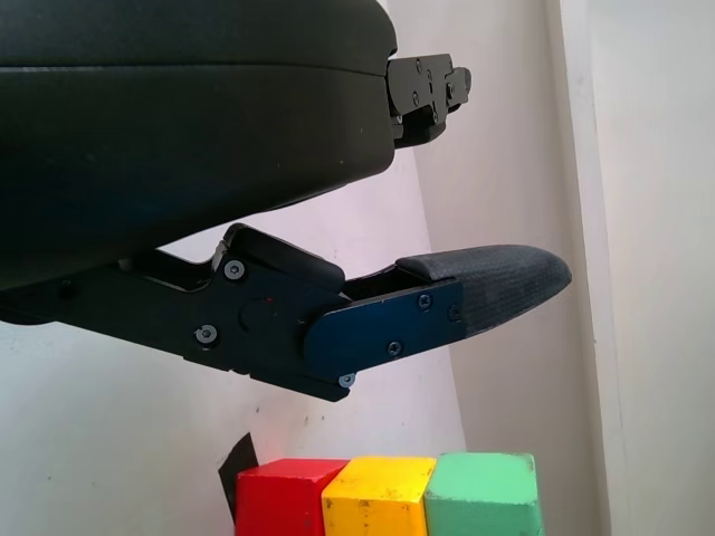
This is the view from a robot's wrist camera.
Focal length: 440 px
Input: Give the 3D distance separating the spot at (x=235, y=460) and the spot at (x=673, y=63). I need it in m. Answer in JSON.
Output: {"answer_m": 0.642}
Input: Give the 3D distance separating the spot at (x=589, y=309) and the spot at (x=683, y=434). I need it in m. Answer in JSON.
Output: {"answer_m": 0.271}
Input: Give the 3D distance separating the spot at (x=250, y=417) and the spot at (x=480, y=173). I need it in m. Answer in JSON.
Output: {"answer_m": 0.474}
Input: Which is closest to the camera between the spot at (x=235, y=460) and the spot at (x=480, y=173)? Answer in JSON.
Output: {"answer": "spot at (x=235, y=460)"}
